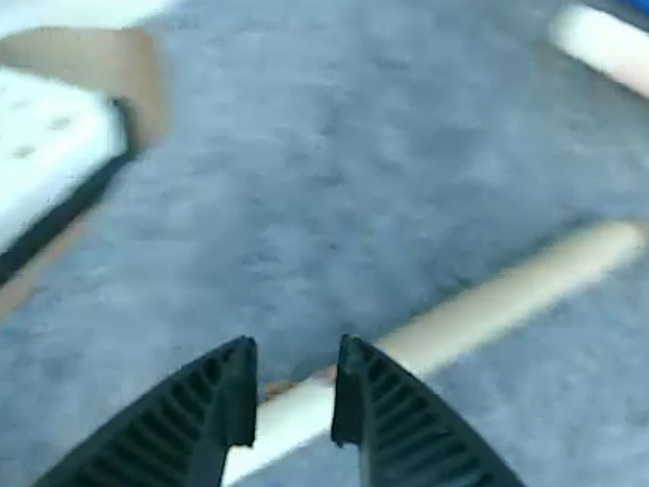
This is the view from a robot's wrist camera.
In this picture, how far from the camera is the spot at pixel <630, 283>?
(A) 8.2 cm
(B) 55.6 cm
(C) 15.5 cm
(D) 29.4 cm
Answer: (C) 15.5 cm
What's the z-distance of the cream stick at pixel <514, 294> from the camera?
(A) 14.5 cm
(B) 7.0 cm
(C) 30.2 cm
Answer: (A) 14.5 cm
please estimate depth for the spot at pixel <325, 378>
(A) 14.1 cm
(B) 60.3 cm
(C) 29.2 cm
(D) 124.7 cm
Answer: (A) 14.1 cm
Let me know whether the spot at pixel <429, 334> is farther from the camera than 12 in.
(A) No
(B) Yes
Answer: (A) No
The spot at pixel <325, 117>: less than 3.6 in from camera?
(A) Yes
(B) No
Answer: (B) No
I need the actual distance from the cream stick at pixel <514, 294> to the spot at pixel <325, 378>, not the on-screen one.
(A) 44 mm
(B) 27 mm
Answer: (A) 44 mm
